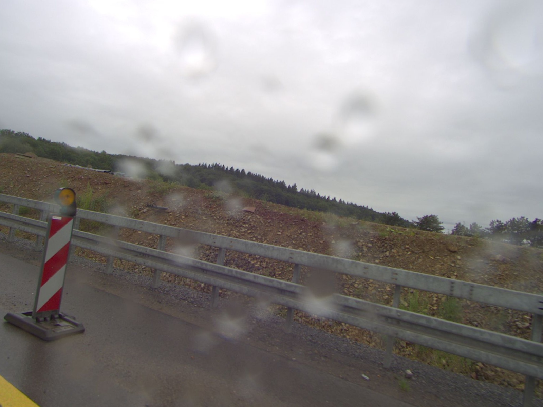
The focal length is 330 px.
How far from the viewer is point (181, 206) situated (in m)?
15.1

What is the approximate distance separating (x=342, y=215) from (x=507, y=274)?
19.2 ft

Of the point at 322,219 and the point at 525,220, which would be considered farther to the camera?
the point at 525,220

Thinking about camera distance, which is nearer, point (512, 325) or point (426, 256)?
point (512, 325)

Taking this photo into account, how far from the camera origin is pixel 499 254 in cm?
1014

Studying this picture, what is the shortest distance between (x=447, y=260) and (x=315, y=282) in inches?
152

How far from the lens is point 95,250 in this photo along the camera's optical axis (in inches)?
241

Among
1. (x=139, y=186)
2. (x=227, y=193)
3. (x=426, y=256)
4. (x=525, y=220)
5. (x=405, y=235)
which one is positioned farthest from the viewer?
(x=525, y=220)

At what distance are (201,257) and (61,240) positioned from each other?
26.3 ft

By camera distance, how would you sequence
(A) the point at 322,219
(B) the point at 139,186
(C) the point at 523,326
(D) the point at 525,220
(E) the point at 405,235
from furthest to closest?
(D) the point at 525,220 > (B) the point at 139,186 > (A) the point at 322,219 > (E) the point at 405,235 > (C) the point at 523,326

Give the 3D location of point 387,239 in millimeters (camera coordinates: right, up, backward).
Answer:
(3852, -1156, -11356)

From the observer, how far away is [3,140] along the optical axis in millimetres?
12420

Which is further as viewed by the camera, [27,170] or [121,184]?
[27,170]

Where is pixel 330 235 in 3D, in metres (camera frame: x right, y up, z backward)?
(2.10, -1.10, -12.02)

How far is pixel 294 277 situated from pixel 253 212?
4452 mm

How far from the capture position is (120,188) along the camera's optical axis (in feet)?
60.2

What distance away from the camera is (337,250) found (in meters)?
11.3

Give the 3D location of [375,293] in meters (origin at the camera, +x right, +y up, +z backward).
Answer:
(2.80, -2.36, -9.18)

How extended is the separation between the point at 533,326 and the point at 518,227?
92.5 meters

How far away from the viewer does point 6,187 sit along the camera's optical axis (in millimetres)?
20983

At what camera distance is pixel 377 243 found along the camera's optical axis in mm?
11295

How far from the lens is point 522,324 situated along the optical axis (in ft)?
23.1

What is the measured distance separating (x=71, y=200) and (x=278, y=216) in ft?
39.7
